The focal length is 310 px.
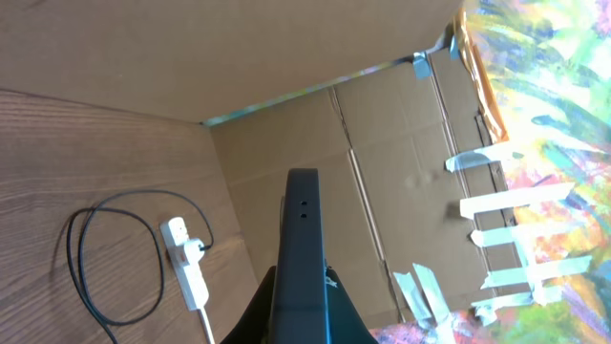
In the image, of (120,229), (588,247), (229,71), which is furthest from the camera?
(588,247)

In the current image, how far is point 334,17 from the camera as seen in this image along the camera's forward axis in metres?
0.56

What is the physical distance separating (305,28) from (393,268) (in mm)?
776

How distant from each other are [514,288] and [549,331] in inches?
6.55

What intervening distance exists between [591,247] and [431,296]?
1.606 feet

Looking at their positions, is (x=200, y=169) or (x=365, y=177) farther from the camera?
(x=365, y=177)

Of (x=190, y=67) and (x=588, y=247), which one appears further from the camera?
(x=588, y=247)

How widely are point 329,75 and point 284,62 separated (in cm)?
26.6

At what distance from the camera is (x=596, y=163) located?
0.90 metres

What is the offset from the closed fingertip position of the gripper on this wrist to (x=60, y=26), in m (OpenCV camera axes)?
(-0.283, -0.202, 0.260)

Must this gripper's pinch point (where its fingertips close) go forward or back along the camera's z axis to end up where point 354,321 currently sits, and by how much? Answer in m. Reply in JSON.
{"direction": "back", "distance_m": 0.033}

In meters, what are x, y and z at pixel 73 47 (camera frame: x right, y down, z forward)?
(-0.303, -0.162, 0.398)

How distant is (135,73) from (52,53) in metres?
0.13

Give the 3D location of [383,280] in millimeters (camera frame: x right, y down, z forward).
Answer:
(250, 352, 1009)

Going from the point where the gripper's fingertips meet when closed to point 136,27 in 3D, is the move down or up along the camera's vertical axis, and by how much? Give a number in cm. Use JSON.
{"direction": "up", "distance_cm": 22.4}

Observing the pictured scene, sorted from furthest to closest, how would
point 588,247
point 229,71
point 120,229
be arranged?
point 588,247, point 229,71, point 120,229

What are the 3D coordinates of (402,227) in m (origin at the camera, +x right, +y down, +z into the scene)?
(0.307, 0.178, 0.992)

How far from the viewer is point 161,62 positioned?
520 mm

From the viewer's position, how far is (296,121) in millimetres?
1024

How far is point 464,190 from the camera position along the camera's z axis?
0.96 meters

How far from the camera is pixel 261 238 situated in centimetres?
106.8

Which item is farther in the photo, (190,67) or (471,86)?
(471,86)

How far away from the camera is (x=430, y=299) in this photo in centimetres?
99.0

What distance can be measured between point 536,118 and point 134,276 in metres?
1.12

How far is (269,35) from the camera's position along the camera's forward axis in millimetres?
555

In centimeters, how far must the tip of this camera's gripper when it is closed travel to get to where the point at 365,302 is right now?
102.6

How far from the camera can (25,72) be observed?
0.41 meters
